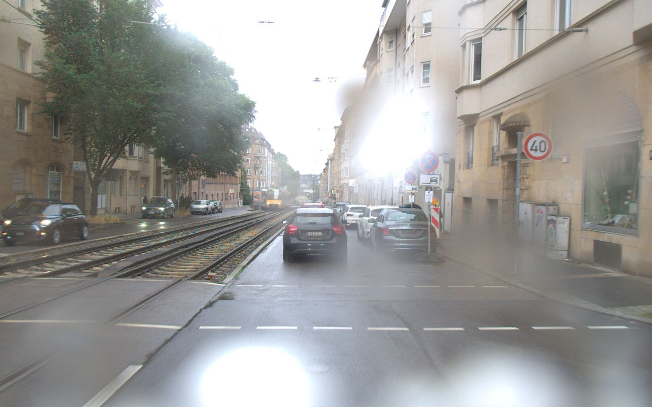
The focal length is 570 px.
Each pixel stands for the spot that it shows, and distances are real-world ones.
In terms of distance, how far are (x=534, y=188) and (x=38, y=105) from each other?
94.8 feet

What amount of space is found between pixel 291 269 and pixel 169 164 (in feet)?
144

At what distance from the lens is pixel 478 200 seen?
2250 centimetres

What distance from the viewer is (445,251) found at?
57.8 feet

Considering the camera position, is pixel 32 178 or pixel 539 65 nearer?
pixel 539 65

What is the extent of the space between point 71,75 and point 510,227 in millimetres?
21612

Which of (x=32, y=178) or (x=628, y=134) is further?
(x=32, y=178)

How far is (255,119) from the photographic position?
2146 inches

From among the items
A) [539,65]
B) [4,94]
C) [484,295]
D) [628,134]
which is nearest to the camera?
[484,295]

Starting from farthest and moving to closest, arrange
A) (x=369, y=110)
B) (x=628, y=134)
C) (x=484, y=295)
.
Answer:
(x=369, y=110) > (x=628, y=134) > (x=484, y=295)

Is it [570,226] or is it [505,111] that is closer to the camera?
[570,226]

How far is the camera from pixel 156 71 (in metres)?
31.0

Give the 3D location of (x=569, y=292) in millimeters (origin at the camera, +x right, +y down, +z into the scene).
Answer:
(4119, 1429, 9564)

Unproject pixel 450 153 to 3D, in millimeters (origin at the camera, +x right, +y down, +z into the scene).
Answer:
(6953, -2654, 31495)

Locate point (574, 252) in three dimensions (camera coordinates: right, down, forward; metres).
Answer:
(6.25, 1.16, 14.21)

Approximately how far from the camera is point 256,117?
55.0 m

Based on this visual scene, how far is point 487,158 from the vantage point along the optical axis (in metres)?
21.5

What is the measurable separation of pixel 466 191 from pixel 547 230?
942 centimetres

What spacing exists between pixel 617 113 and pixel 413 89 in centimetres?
2079

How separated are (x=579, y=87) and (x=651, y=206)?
4321 mm

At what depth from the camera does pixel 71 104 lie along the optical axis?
28.3 meters

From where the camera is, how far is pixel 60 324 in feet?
21.9

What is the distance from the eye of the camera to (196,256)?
17592 millimetres
